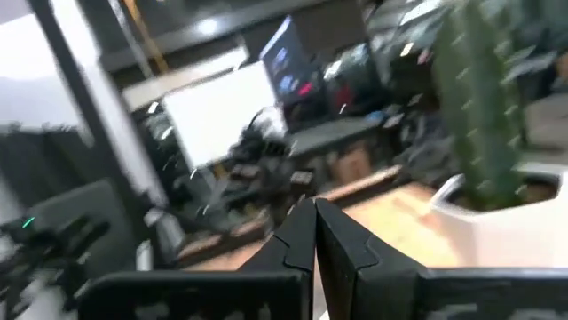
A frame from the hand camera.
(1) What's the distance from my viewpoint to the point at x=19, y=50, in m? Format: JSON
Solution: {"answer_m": 2.84}
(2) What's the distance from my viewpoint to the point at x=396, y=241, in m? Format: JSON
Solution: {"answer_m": 0.55}
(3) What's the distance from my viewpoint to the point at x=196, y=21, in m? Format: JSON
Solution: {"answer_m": 3.62}
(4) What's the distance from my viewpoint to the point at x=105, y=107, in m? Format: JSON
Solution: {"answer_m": 3.48}
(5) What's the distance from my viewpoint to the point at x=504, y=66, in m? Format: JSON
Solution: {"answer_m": 0.29}
